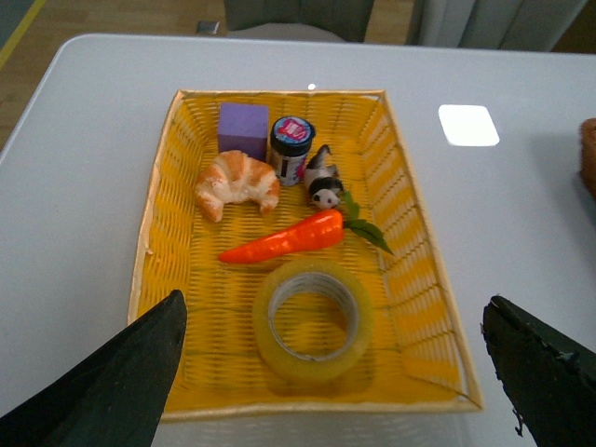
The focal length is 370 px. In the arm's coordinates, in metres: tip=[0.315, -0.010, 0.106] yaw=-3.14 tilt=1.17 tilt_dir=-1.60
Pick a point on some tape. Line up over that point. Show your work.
Tape: pixel (313, 319)
Where the gripper would land: (273, 444)
Offset right in the picture ≈ 0.035 m
Offset up in the picture ≈ 0.112 m
Picture right, in the arm's axes = (cos(yaw), sin(yaw)) = (cos(-3.14), sin(-3.14)) = (-1.000, -0.002)
Picture up, in the arm's axes = (-sin(yaw), cos(yaw)) = (0.002, -1.000)
Move = offset right × picture right + offset up × picture up = 0.035 × (-1.000, -0.002) + 0.112 × (0.002, -1.000) = (-0.035, -0.112) m
New position = tip + move = (0.315, -0.010) + (-0.035, -0.112) = (0.280, -0.122) m
Distance to move = √((-0.035)² + (-0.112)²) = 0.117 m
Lined up to begin with (within 0.02 m)? 0.117 ≥ 0.02, so no
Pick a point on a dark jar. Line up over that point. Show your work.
Dark jar: pixel (291, 148)
Where the gripper would land: (273, 444)
Offset right in the picture ≈ 0.000 m
Offset up in the picture ≈ 0.267 m
Picture right, in the arm's axes = (cos(yaw), sin(yaw)) = (cos(-3.14), sin(-3.14)) = (-1.000, -0.002)
Picture up, in the arm's axes = (-sin(yaw), cos(yaw)) = (0.002, -1.000)
Move = offset right × picture right + offset up × picture up = 0.000 × (-1.000, -0.002) + 0.267 × (0.002, -1.000) = (0.001, -0.267) m
New position = tip + move = (0.315, -0.010) + (0.001, -0.267) = (0.316, -0.277) m
Distance to move = √(0.001² + (-0.267)²) = 0.267 m
Lined up to begin with (within 0.02 m)? 0.267 ≥ 0.02, so no
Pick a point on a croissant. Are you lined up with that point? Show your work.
Croissant: pixel (237, 183)
Where the gripper would land: (273, 444)
Offset right in the picture ≈ -0.057 m
Offset up in the picture ≈ 0.247 m
Picture right, in the arm's axes = (cos(yaw), sin(yaw)) = (cos(-3.14), sin(-3.14)) = (-1.000, -0.002)
Picture up, in the arm's axes = (-sin(yaw), cos(yaw)) = (0.002, -1.000)
Move = offset right × picture right + offset up × picture up = -0.057 × (-1.000, -0.002) + 0.247 × (0.002, -1.000) = (0.057, -0.247) m
New position = tip + move = (0.315, -0.010) + (0.057, -0.247) = (0.372, -0.257) m
Distance to move = √(0.057² + (-0.247)²) = 0.253 m
Lined up (within 0.02 m)? 0.253 ≥ 0.02, so no
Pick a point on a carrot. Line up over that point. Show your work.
Carrot: pixel (284, 241)
Where the gripper would land: (273, 444)
Offset right in the picture ≈ 0.000 m
Offset up in the picture ≈ 0.183 m
Picture right, in the arm's axes = (cos(yaw), sin(yaw)) = (cos(-3.14), sin(-3.14)) = (-1.000, -0.002)
Picture up, in the arm's axes = (-sin(yaw), cos(yaw)) = (0.002, -1.000)
Move = offset right × picture right + offset up × picture up = 0.000 × (-1.000, -0.002) + 0.183 × (0.002, -1.000) = (0.000, -0.183) m
New position = tip + move = (0.315, -0.010) + (0.000, -0.183) = (0.315, -0.193) m
Distance to move = √(0.000² + (-0.183)²) = 0.183 m
Lined up to begin with (within 0.02 m)? 0.183 ≥ 0.02, so no
